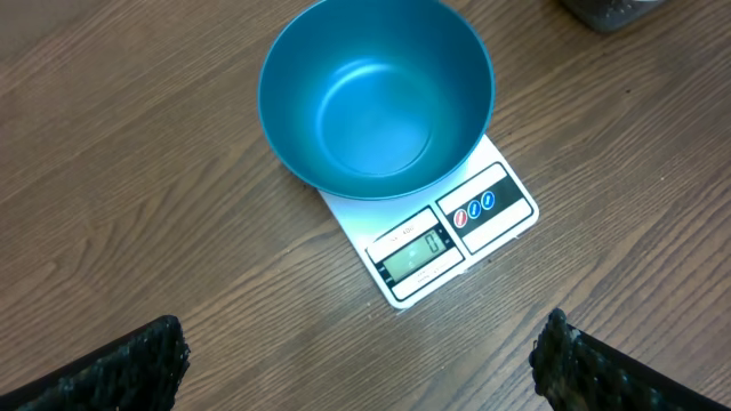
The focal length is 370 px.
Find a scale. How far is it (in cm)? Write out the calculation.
Pixel: (423, 234)
Endpoints: (358, 254), (506, 162)
Size in pixels = √((506 - 358)² + (254 - 162)²) = 174 px
Actual size ≈ 15.2 cm
Distance from the camera = focal length × actual size / size in pixels = 370 × 15.2 / 174 = 32.3 cm
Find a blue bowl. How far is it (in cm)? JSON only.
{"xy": [377, 81], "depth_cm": 33.4}
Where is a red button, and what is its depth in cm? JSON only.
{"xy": [460, 216], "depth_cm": 31.9}
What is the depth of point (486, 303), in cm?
31.8
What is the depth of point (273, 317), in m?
0.328
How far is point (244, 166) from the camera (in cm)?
36.6
